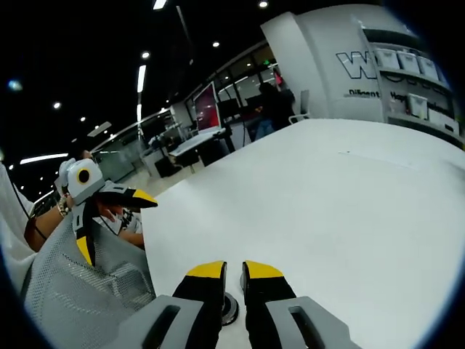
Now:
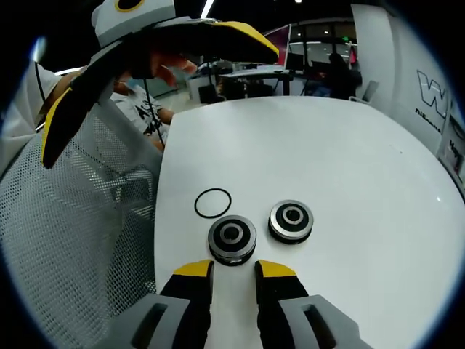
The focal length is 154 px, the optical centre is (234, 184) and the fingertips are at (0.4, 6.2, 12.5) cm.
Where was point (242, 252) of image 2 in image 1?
[229, 315]
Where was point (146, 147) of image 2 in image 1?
[123, 247]
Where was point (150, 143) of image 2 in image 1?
[126, 243]
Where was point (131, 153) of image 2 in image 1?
[114, 255]
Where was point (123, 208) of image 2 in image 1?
[125, 299]
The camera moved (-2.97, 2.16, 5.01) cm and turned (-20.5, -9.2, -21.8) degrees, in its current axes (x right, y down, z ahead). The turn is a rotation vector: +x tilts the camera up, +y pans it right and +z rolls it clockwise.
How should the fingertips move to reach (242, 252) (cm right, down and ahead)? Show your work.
Match in image 1: (229, 315)
Lens distortion: too large to triangulate
Depth by eye ≈ 11.4 cm
Right of the camera ≈ 0.7 cm
Down from the camera ≈ 5.4 cm
Offset = (right, down, depth) − fingertips = (0.7, 5.4, 11.4) − (0.4, 6.2, 12.5) = (0.3, -0.8, -1.1) cm
Would closing now pinch that exact spot? yes
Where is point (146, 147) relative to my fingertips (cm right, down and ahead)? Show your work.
Match in image 1: (123, 247)
Lens distortion: too large to triangulate
Depth by eye ≈ 25.1 cm
Right of the camera ≈ -16.7 cm
Down from the camera ≈ -6.9 cm
Offset = (right, down, depth) − fingertips = (-16.7, -6.9, 25.1) − (0.4, 6.2, 12.5) = (-17.1, -13.1, 12.6) cm
Would closing now pinch that exact spot? no
